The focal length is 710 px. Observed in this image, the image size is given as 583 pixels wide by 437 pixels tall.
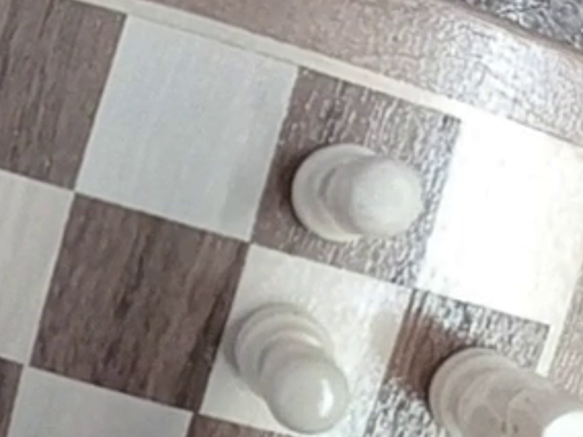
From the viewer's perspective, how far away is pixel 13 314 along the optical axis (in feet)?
0.362

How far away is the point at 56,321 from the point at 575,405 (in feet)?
0.268

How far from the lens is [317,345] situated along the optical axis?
10.8cm

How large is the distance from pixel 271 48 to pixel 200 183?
0.084ft

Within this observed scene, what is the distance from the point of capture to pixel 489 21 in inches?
4.78

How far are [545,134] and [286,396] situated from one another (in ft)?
0.227

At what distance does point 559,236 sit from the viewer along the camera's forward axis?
0.126 m

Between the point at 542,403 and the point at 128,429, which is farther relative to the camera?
the point at 128,429

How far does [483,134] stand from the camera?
122mm

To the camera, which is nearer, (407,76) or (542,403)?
(542,403)

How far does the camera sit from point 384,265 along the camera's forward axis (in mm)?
120

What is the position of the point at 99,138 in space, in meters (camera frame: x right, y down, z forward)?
(-0.031, -0.013, 0.111)

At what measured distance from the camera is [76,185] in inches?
4.36

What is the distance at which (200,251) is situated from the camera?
115 millimetres

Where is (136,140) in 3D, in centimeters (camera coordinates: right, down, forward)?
(-2.5, -1.3, 11.2)

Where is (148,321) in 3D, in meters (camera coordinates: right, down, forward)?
(-0.023, 0.017, 0.114)

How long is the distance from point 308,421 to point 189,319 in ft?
0.105

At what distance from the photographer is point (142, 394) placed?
0.115 m

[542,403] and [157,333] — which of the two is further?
[157,333]

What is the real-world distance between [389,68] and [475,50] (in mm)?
17
